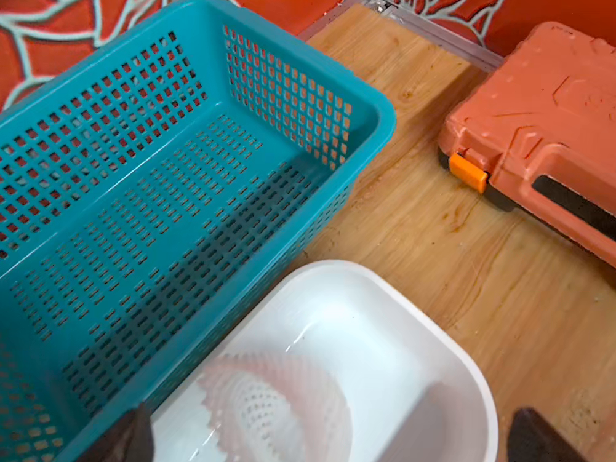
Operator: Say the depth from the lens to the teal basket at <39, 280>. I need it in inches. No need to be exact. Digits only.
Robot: 15
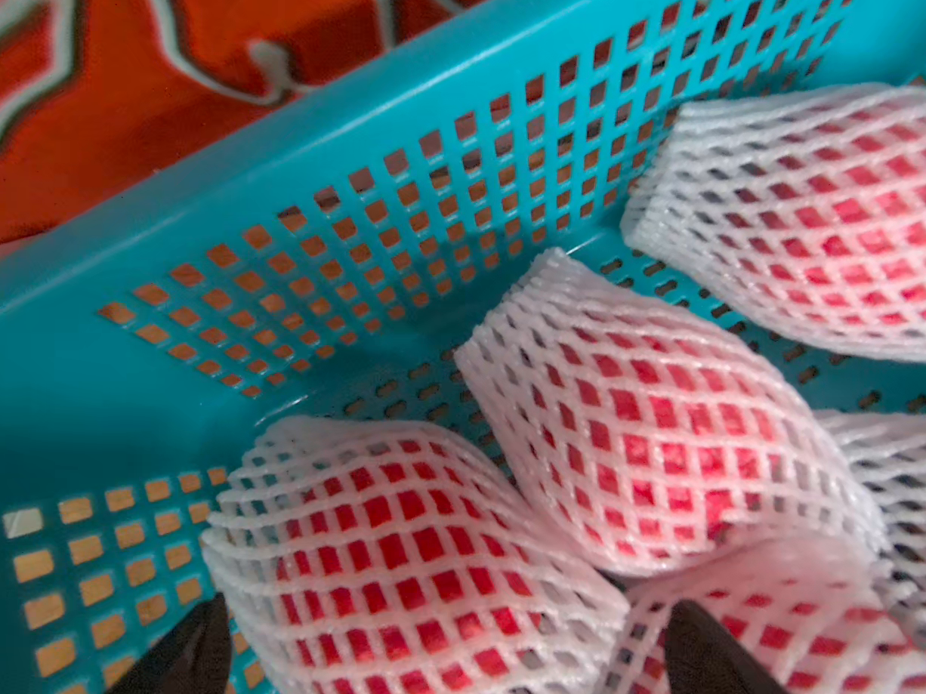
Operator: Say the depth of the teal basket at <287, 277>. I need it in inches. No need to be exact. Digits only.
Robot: 6
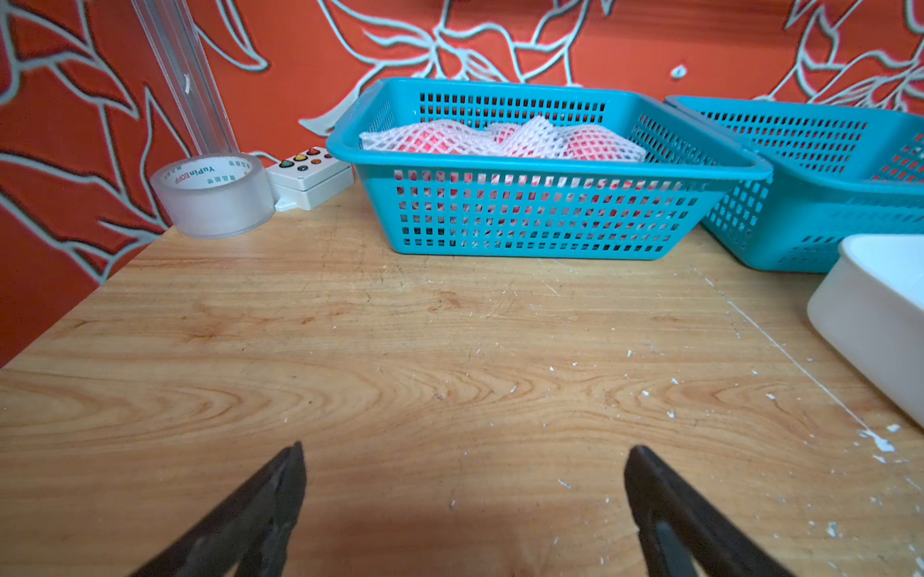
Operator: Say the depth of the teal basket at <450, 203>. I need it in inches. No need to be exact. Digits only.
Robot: 11
